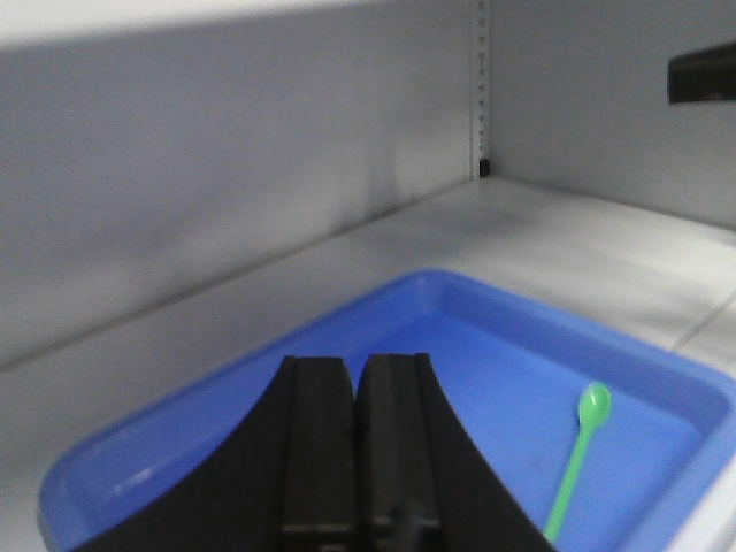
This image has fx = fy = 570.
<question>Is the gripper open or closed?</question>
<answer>The gripper looks closed, with its two dark fingers almost together.</answer>
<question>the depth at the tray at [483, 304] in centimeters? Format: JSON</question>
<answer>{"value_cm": 43.7}</answer>
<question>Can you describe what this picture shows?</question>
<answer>A dark two-fingered gripper is in front of a blue tray with a green spoon-like utensil in it, on a pale grey surface with plain grey walls behind.</answer>
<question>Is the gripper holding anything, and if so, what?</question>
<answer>No, the gripper doesn't appear to be holding anything.</answer>
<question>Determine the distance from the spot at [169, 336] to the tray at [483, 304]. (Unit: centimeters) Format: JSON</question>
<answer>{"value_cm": 26.5}</answer>
